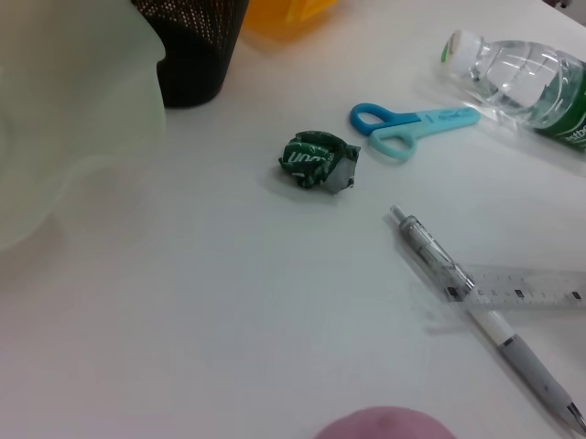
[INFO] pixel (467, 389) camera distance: 0.27 m
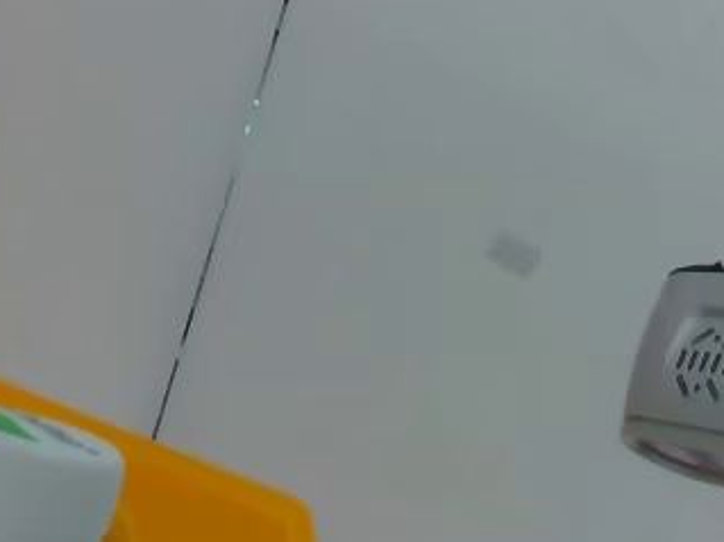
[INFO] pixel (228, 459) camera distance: 0.94 m
